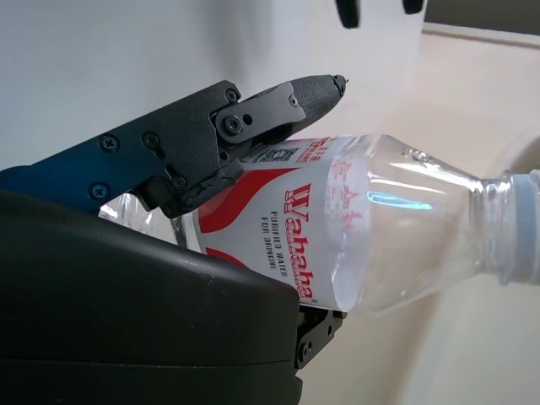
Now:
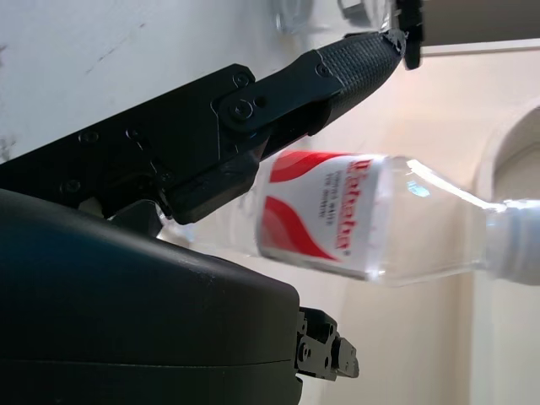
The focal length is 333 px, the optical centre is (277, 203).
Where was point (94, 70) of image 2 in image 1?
out of view
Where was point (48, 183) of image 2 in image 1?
on the gripper
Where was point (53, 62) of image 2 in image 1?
out of view
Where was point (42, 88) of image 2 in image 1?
out of view
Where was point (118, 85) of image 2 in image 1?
out of view
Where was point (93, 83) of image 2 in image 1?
out of view
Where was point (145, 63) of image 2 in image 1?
out of view
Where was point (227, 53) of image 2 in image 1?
out of view
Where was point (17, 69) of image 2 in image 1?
out of view
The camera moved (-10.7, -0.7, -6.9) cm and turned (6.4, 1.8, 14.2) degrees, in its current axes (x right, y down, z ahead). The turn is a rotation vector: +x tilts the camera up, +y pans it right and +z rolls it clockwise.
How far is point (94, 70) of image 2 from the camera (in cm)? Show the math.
Same point in image 1: out of view, so can't triangulate
Depth by eye ~ 13.3 cm
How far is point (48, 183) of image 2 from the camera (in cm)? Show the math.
Same point in image 1: it moves with the camera, so can't triangulate
Depth by eye ~ 6.8 cm
